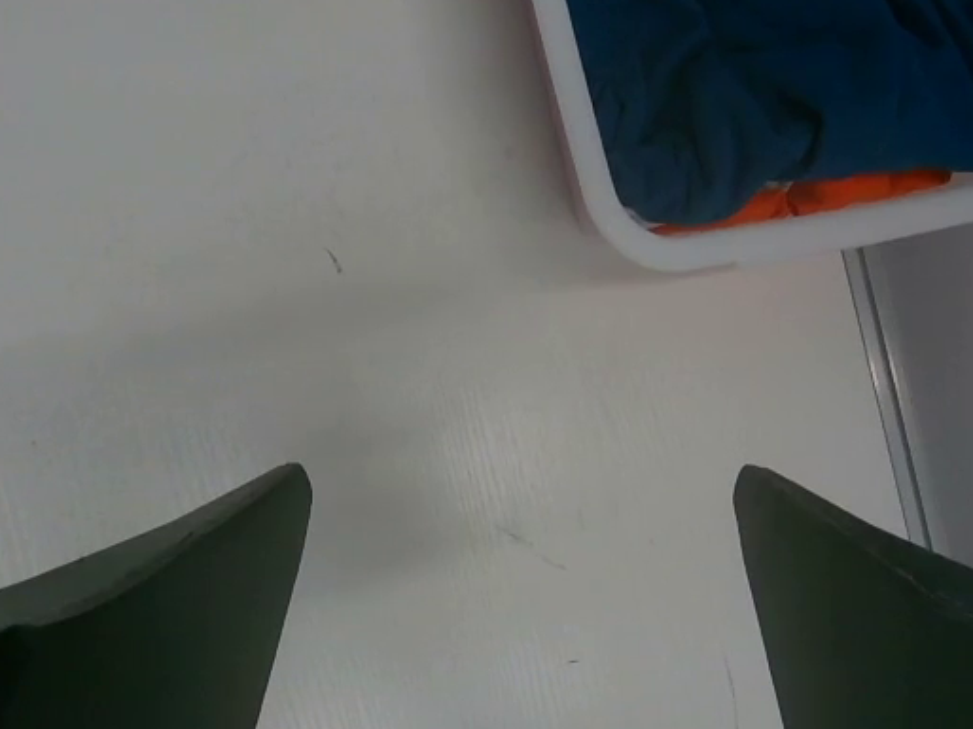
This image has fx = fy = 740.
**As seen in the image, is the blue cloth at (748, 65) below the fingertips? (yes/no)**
No

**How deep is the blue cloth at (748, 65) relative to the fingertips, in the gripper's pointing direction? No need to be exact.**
Approx. 232 mm

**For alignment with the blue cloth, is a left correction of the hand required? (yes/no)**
No

